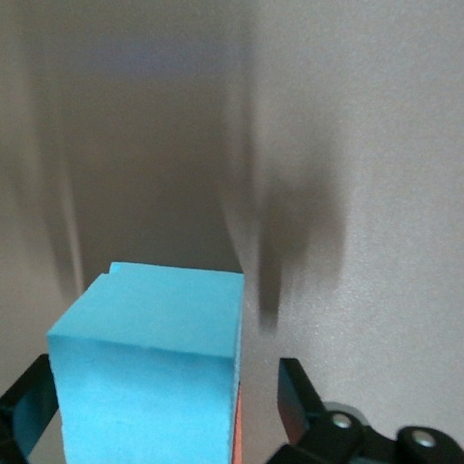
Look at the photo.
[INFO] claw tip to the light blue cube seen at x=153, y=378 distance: 5.2 cm
